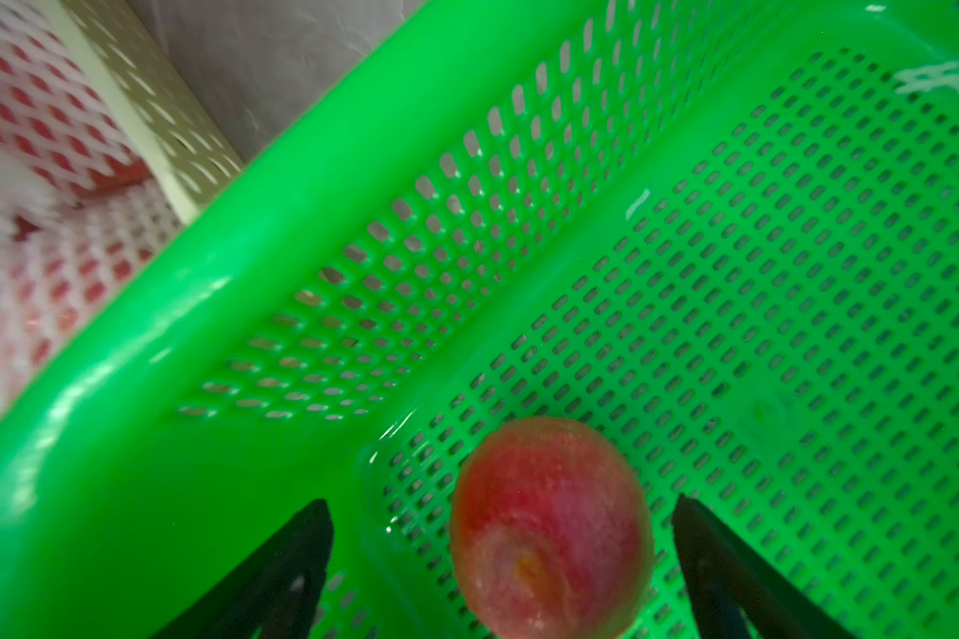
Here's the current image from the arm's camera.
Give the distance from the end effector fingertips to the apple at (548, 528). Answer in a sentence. The gap from the gripper tips to the apple at (548, 528) is around 1.2 cm.
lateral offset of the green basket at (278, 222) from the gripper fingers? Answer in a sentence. The lateral shift required before the jaws line up with the green basket at (278, 222) is 4.8 cm left.
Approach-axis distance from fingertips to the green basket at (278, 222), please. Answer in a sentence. The fingertips would draw even with the green basket at (278, 222) after a forward move of 1.2 cm.
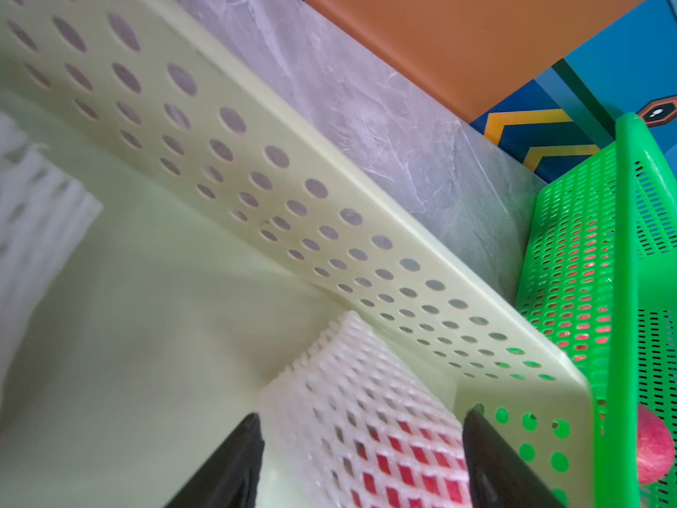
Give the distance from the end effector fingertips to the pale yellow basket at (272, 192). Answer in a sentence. The gap from the gripper tips to the pale yellow basket at (272, 192) is around 8.1 cm.
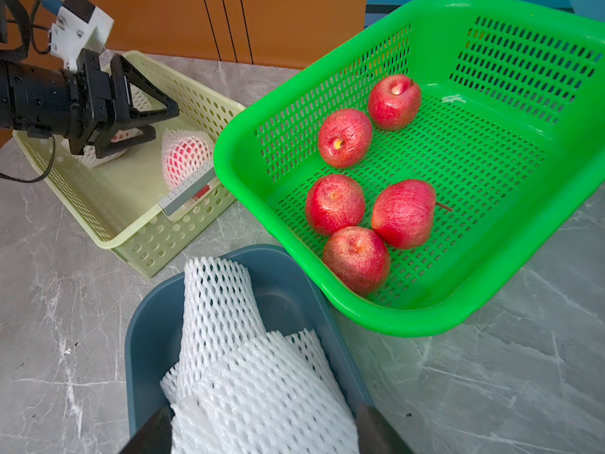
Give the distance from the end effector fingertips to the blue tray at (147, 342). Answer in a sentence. The gap from the gripper tips to the blue tray at (147, 342) is around 20.1 cm.
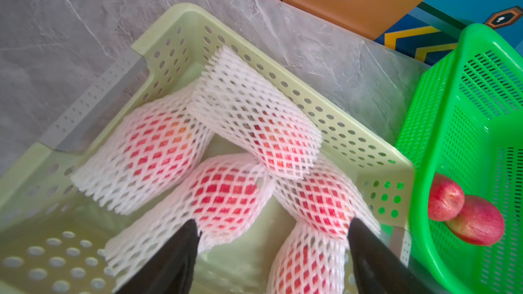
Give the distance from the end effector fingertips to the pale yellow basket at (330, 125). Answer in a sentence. The gap from the gripper tips to the pale yellow basket at (330, 125) is around 14.8 cm.
